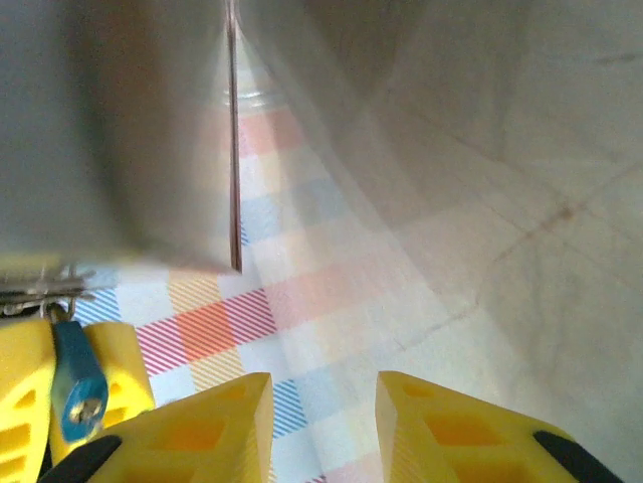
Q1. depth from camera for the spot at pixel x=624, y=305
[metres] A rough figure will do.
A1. 0.06 metres

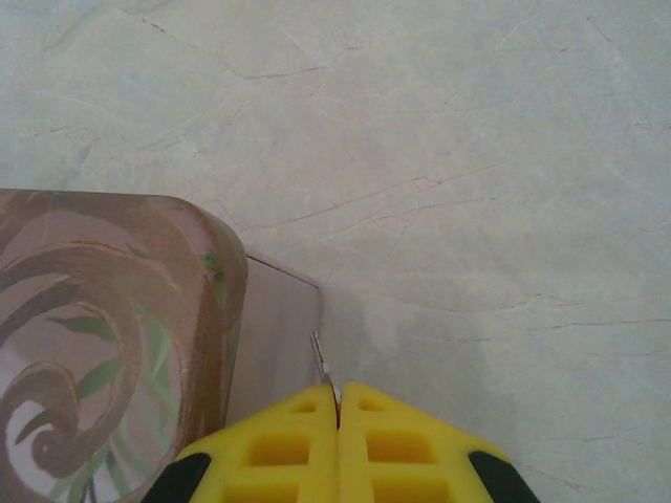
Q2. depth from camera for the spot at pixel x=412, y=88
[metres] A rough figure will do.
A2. 0.16 metres

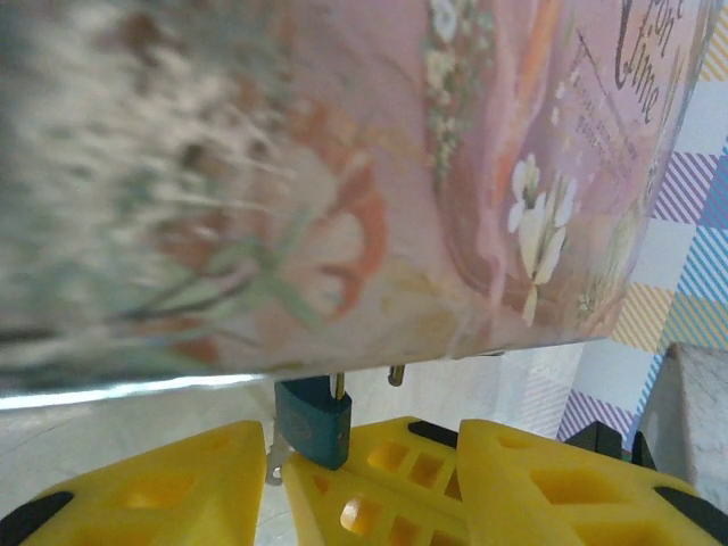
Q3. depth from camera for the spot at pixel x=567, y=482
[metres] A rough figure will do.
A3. 0.07 metres

